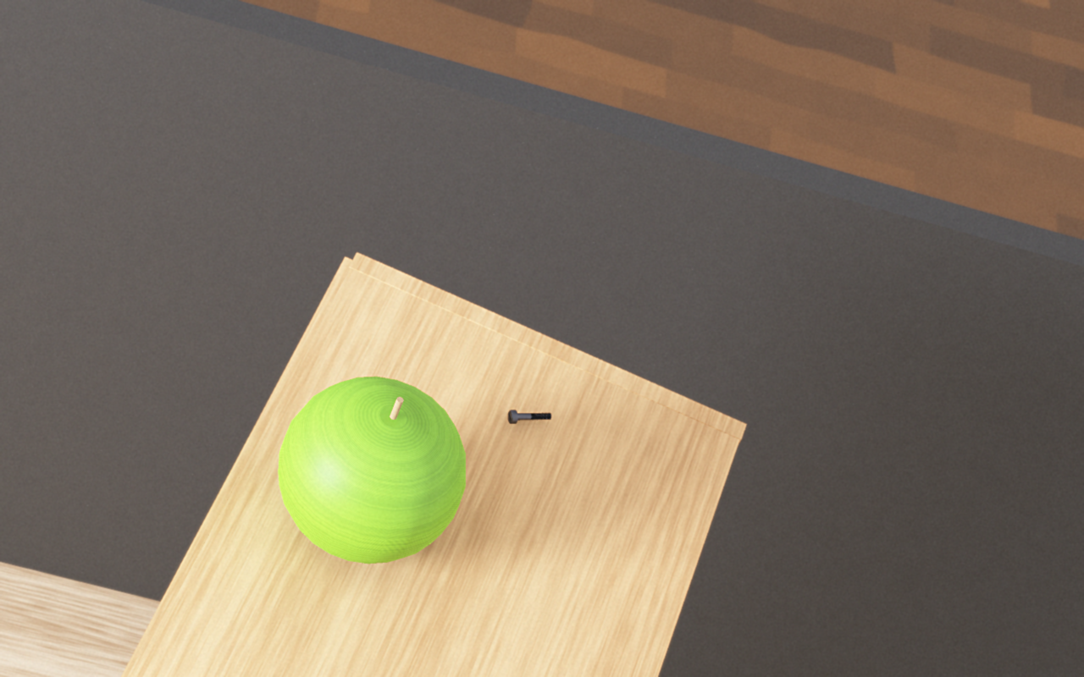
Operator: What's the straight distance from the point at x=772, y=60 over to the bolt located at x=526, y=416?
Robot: 2.328 metres
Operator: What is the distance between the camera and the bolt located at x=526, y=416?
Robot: 1.051 metres from the camera.
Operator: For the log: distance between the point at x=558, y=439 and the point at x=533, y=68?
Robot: 2.166 metres or so.
